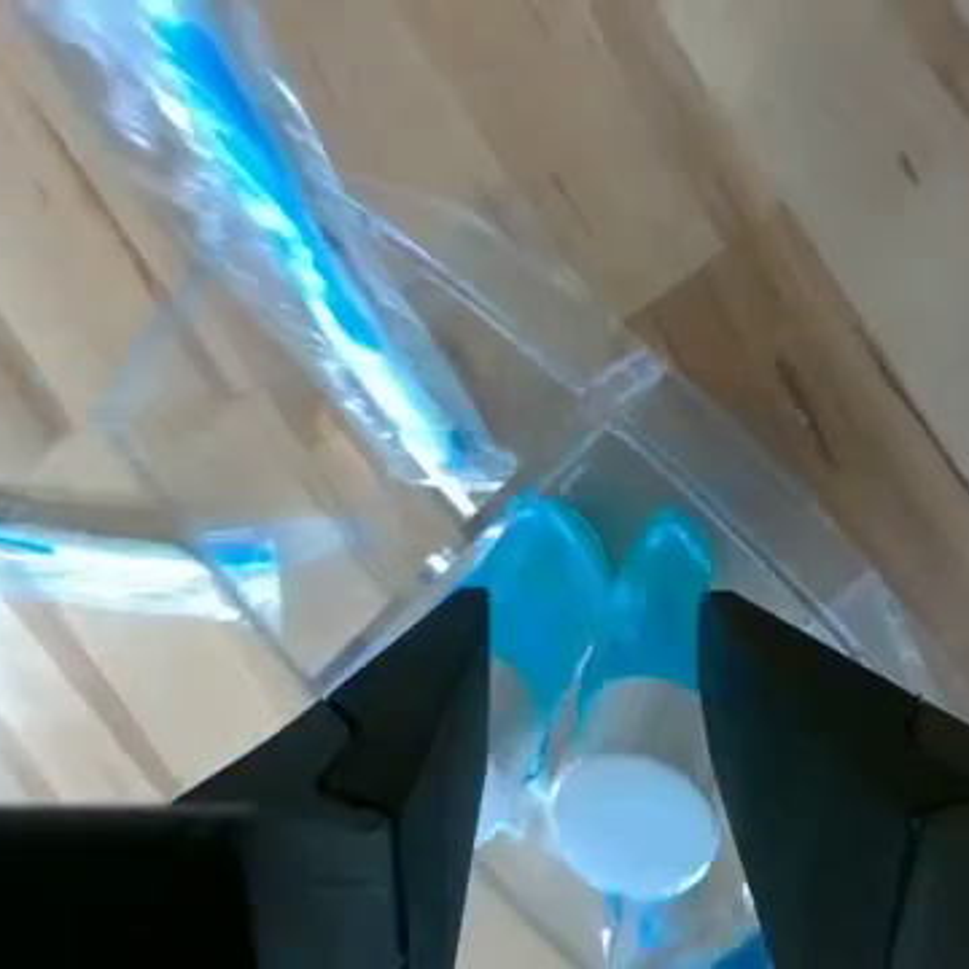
Measure how far the white tube at pixel (625, 808) is from the gripper's fingertips. Reply in plain English.

It's 2.1 cm.

Tell me the along-axis distance from the gripper's tips to the container at pixel (545, 512). Reply in plain English.

Roughly 8.7 cm.

How far apart sideways are the gripper tips and the container at pixel (545, 512), and in what direction? Reply in plain English.

Close to 0.5 cm to the left.

